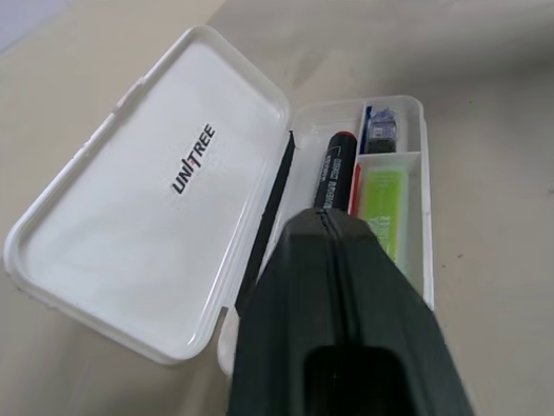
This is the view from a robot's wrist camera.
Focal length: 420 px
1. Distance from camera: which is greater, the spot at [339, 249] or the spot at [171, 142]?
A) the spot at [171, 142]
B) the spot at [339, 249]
A
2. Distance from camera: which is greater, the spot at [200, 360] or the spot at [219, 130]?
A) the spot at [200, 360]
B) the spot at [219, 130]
B
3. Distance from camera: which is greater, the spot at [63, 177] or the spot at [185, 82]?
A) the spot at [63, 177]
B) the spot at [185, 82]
B
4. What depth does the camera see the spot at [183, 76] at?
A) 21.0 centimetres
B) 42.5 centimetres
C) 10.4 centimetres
A
